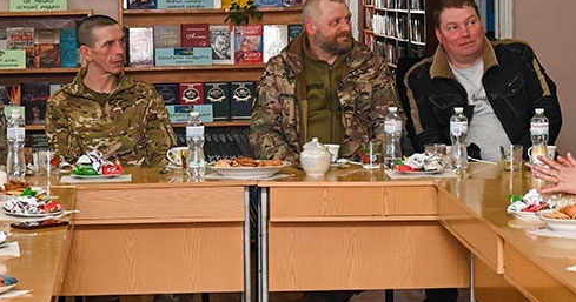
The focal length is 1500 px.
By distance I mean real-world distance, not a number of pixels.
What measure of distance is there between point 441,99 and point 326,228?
99cm

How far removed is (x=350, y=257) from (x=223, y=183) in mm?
552

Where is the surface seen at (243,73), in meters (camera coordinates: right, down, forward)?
(-0.26, -0.45, 8.73)

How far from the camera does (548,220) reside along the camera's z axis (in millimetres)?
4082

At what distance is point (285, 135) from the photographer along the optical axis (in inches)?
250

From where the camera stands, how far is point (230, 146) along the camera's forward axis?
28.4 ft

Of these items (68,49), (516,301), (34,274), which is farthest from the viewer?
(68,49)

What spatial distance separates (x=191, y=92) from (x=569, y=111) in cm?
231

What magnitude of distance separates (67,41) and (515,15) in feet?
8.72

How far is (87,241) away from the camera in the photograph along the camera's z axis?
5420mm

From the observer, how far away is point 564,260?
3645mm

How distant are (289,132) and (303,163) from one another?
0.86m

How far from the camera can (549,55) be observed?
29.5 ft

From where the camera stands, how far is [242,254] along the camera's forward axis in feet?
18.3

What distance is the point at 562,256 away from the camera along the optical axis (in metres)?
3.69

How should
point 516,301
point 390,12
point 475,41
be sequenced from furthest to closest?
point 390,12, point 475,41, point 516,301

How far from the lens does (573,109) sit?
9.06m

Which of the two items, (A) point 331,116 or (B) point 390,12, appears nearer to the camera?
(A) point 331,116

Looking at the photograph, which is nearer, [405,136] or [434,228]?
[434,228]

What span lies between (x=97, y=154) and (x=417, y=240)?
4.10ft

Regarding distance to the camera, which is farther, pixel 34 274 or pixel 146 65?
pixel 146 65

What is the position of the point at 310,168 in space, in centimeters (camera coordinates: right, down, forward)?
(8, 6, 550)

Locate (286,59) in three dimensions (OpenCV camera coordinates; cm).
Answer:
(0, -39, 639)
